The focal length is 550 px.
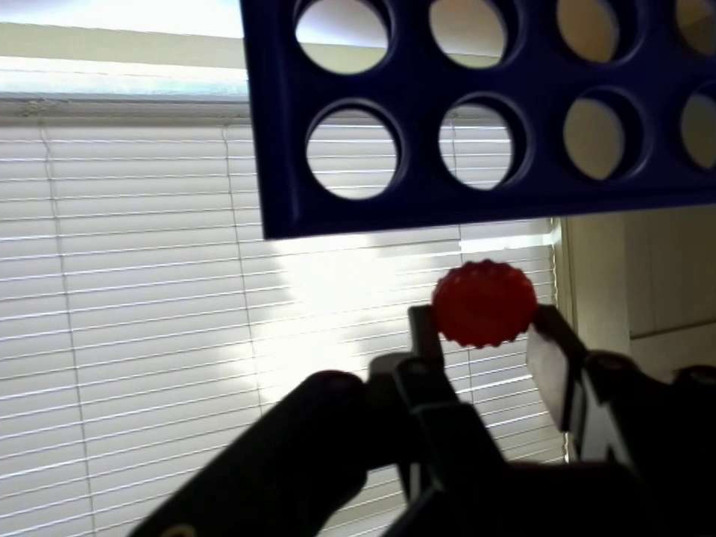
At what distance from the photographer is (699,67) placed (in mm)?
153

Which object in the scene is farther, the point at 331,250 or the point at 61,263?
the point at 331,250

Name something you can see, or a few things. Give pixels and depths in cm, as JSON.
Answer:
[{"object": "red disc", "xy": [484, 305], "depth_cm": 15.4}]

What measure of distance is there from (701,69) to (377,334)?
655 mm

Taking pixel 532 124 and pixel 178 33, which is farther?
pixel 178 33

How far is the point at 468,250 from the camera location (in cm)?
83.0

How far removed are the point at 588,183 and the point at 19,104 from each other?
664 millimetres

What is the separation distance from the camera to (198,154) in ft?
2.276

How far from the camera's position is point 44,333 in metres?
0.635

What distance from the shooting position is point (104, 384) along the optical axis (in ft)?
2.154

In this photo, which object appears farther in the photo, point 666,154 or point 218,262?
point 218,262

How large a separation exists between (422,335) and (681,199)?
3.44 inches

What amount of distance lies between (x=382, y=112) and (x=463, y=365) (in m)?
0.716

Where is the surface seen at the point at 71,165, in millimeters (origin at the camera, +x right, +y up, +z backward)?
(-327, 118, -646)

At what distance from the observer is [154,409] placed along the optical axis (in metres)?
0.676

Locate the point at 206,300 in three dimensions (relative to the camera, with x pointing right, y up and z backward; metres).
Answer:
(-0.189, -0.041, -0.699)

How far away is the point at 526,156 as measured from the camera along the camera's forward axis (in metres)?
0.153

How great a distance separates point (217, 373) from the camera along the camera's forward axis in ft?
2.307
